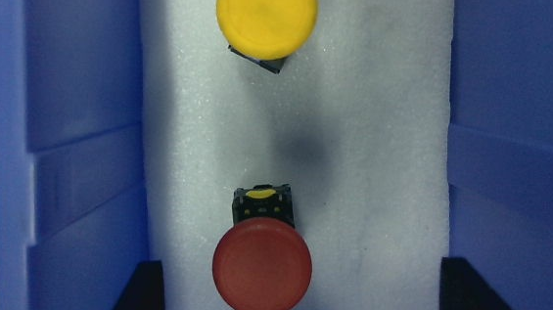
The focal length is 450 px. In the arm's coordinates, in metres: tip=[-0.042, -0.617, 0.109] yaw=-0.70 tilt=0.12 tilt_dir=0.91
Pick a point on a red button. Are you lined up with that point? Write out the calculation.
Red button: at (262, 267)
Where the gripper would land: (296, 259)
Gap right in the picture ≈ -0.012 m
Gap up in the picture ≈ -0.002 m
Picture right, in the arm's axes = (cos(yaw), sin(yaw)) = (cos(-0.70), sin(-0.70)) = (0.765, -0.644)
Picture up, in the arm's axes = (-sin(yaw), cos(yaw)) = (0.644, 0.765)
Move = gap right × picture right + gap up × picture up = -0.012 × (0.765, -0.644) + (-0.002) × (0.644, 0.765) = (-0.010, 0.006) m
Target = tip + move = (-0.042, -0.617) + (-0.010, 0.006) = (-0.052, -0.611) m
Length of the move = √((-0.010)² + 0.006²) = 0.012 m
Lined up (within 0.02 m)? 0.012 < 0.02, so yes
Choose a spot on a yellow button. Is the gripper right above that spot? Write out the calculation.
Yellow button: at (267, 5)
Where the gripper would land: (296, 259)
Gap right in the picture ≈ -0.009 m
Gap up in the picture ≈ 0.097 m
Picture right, in the arm's axes = (cos(yaw), sin(yaw)) = (cos(-0.70), sin(-0.70)) = (0.765, -0.644)
Picture up, in the arm's axes = (-sin(yaw), cos(yaw)) = (0.644, 0.765)
Move = gap right × picture right + gap up × picture up = -0.009 × (0.765, -0.644) + 0.097 × (0.644, 0.765) = (0.056, 0.080) m
Target = tip + move = (-0.042, -0.617) + (0.056, 0.080) = (0.014, -0.537) m
Length of the move = √(0.056² + 0.080²) = 0.098 m
Lined up (within 0.02 m)? 0.098 ≥ 0.02, so no
